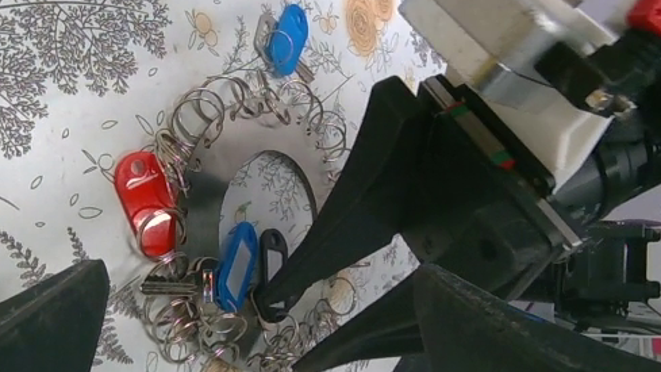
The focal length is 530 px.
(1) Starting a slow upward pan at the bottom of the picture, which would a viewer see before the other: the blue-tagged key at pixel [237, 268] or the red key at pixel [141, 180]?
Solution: the blue-tagged key
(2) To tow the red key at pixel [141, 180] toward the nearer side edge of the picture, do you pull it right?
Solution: no
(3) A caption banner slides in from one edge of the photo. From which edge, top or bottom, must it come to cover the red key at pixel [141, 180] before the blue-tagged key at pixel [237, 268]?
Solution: top
